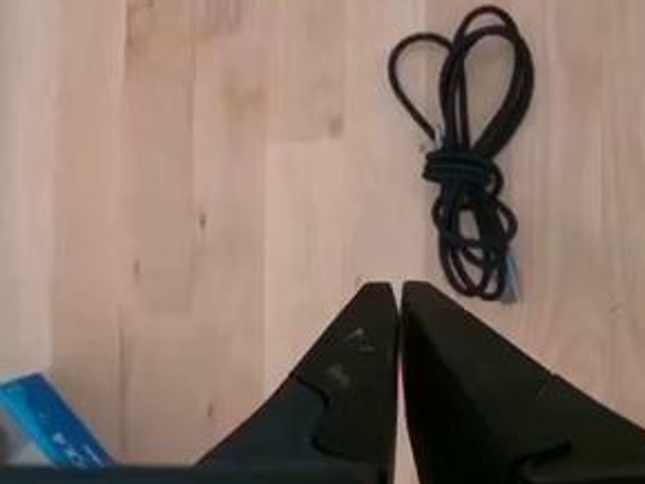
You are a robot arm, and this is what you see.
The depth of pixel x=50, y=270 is 45.5 cm.
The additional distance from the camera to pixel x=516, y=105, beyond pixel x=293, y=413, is 31.3 cm.
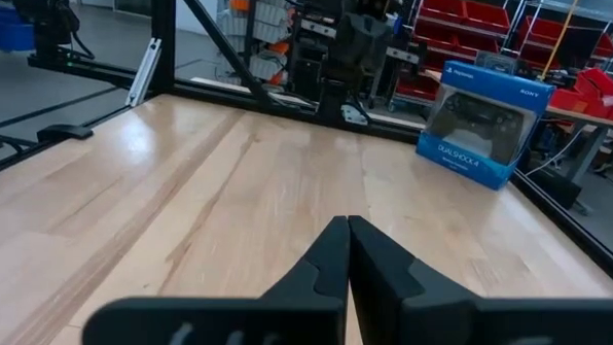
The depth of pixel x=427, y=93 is 354.2 cm.
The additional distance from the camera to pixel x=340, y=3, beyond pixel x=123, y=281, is 21.6 cm.
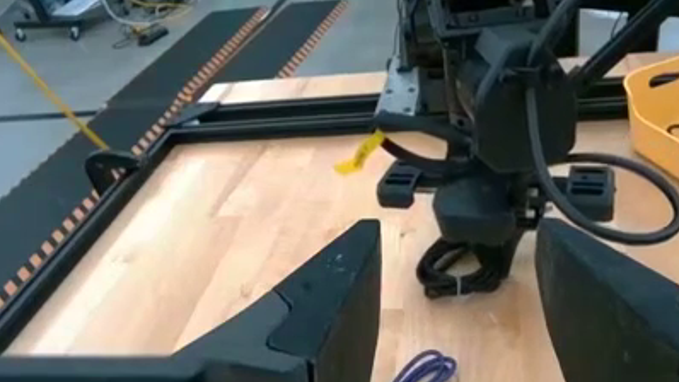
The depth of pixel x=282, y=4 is 407.1 cm.
